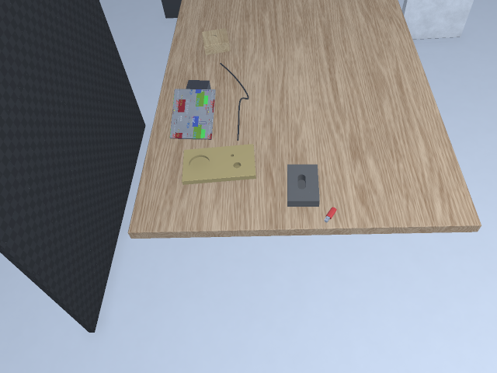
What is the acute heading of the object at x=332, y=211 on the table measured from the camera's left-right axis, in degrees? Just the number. 56
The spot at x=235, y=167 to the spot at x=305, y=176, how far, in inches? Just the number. 6.9
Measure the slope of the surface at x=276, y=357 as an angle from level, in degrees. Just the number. 0
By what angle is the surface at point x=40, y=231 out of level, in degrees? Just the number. 90
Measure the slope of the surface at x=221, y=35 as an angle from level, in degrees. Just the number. 0
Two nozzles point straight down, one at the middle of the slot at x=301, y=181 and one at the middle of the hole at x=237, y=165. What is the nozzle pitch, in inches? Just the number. 6.6
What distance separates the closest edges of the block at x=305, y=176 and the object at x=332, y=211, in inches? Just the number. 1.0
